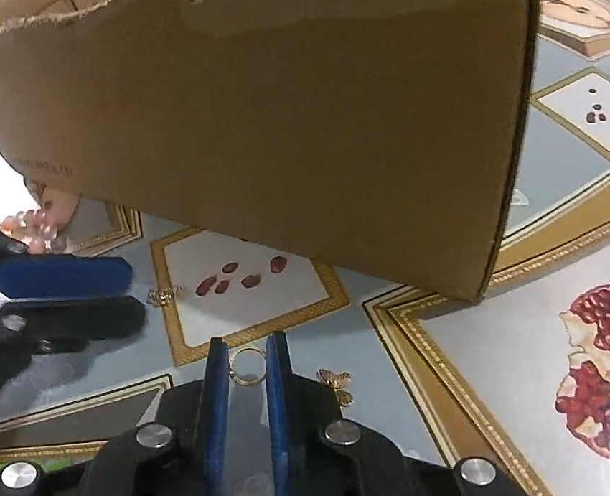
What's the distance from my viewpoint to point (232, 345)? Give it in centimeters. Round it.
Approx. 16 cm
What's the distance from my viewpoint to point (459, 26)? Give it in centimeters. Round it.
Approx. 8 cm
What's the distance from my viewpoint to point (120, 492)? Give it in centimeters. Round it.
Approx. 6 cm
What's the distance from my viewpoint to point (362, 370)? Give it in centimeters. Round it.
Approx. 14 cm
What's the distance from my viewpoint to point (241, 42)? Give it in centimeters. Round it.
Approx. 10 cm
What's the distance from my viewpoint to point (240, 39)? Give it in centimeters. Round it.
Approx. 10 cm
